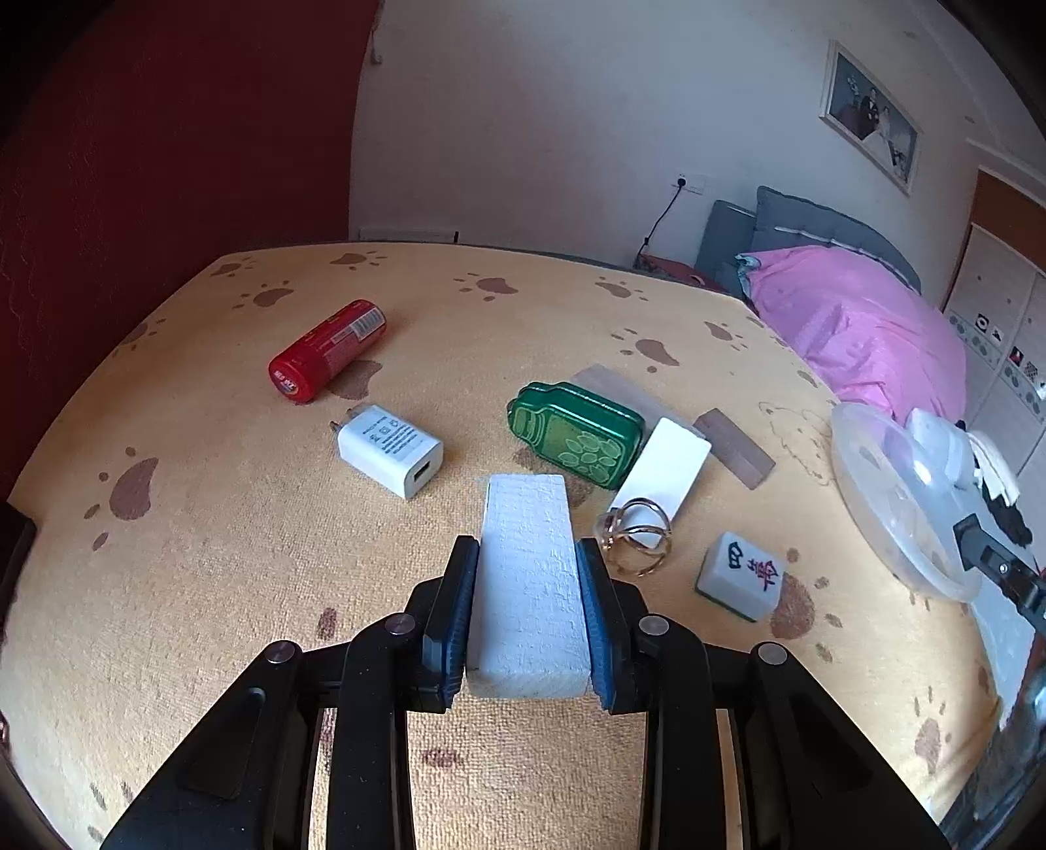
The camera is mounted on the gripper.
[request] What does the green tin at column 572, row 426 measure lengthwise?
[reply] 0.066 m
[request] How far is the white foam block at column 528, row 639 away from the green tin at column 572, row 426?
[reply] 0.117 m
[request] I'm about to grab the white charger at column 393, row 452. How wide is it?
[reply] 0.031 m
